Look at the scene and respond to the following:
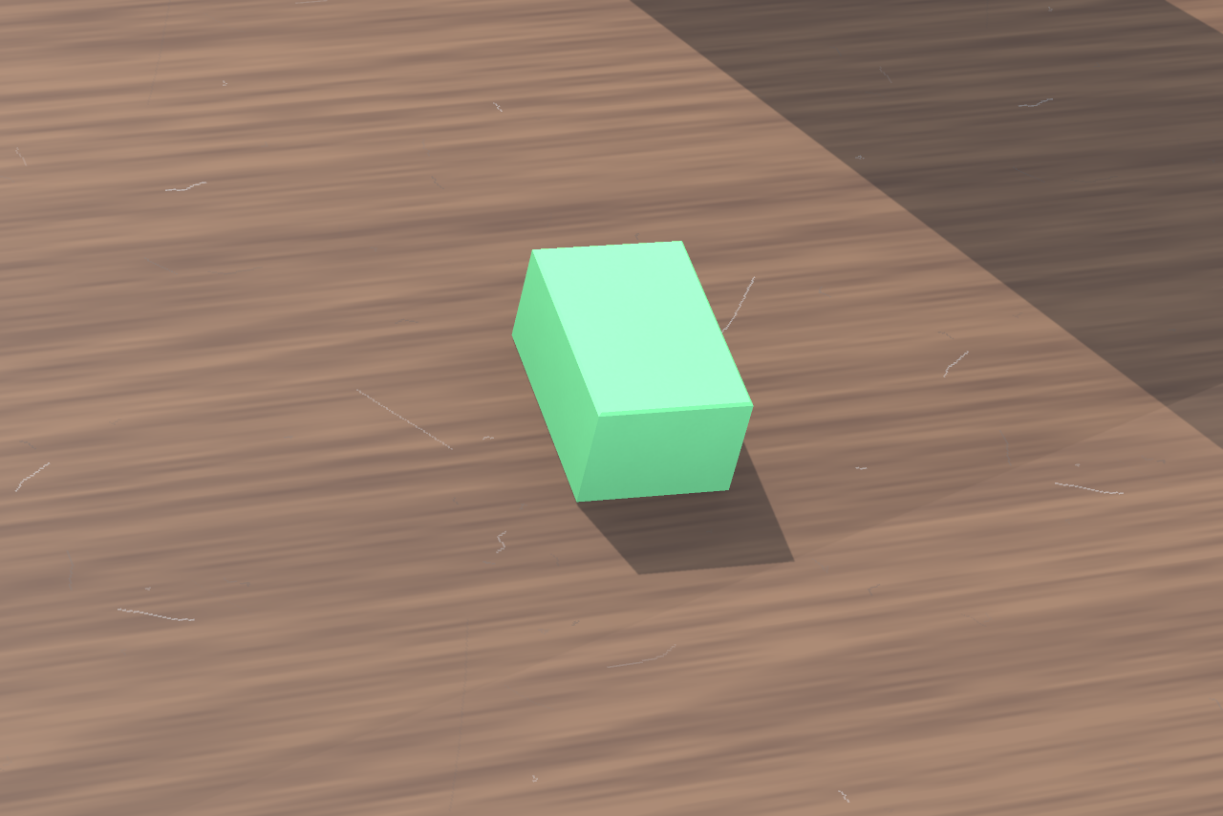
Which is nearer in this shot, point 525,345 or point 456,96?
point 525,345

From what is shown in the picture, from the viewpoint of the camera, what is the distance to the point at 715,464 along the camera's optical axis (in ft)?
2.769

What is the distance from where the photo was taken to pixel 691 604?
2.715 ft

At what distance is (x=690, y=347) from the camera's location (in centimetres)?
84.3

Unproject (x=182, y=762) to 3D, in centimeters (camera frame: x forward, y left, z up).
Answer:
(77.7, 7.4, -6.1)

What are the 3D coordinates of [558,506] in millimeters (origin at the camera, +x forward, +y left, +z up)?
(839, 10, -18)

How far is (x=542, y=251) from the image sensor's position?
33.63 inches

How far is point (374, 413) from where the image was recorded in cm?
84.8

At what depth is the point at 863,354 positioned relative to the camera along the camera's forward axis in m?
0.886

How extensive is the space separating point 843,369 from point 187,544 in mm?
142

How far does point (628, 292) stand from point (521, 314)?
25 mm

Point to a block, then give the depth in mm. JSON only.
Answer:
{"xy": [631, 371], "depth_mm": 835}

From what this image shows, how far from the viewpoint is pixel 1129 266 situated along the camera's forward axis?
92.1 cm

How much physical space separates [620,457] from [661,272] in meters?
0.041

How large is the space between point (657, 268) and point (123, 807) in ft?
0.521

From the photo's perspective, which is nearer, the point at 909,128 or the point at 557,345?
the point at 557,345

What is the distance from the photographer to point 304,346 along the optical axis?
85.8 cm

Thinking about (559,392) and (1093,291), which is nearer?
(559,392)
